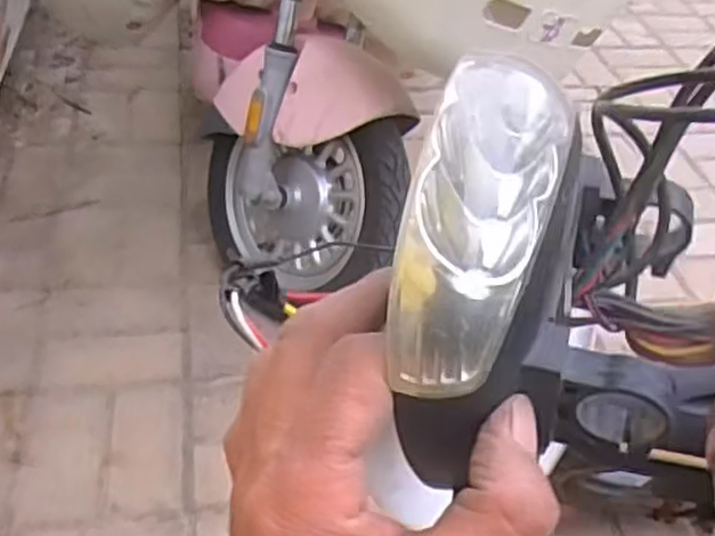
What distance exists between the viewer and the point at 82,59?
5.985 ft

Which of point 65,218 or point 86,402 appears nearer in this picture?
point 86,402

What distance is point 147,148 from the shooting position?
1574 mm

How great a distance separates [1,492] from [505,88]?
3.068ft

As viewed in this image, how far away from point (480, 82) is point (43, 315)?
107.9 cm

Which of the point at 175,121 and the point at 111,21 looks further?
the point at 175,121

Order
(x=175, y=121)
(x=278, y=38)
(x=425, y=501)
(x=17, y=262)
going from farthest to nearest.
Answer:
1. (x=175, y=121)
2. (x=17, y=262)
3. (x=278, y=38)
4. (x=425, y=501)

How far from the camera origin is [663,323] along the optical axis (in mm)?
232

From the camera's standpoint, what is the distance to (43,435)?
102.5 cm

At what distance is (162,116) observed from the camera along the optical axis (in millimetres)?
1673

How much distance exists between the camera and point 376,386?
203 millimetres

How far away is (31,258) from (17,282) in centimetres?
6.1

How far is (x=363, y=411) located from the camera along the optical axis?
20.1 cm

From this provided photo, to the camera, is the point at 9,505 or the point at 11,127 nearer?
the point at 9,505

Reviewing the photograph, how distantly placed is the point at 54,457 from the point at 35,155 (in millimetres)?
721

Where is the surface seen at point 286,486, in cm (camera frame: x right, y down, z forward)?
(-1.7, 5.2, 19.4)

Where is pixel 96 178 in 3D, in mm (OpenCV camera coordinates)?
(-479, -164, 1482)

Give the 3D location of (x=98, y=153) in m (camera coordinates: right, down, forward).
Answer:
(-0.496, -0.220, 1.548)

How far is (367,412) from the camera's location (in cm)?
20.2

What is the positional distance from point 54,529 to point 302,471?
85.6cm

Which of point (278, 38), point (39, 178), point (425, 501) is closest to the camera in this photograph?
point (425, 501)

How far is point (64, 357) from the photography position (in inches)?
43.04

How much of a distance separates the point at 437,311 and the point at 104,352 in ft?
3.150
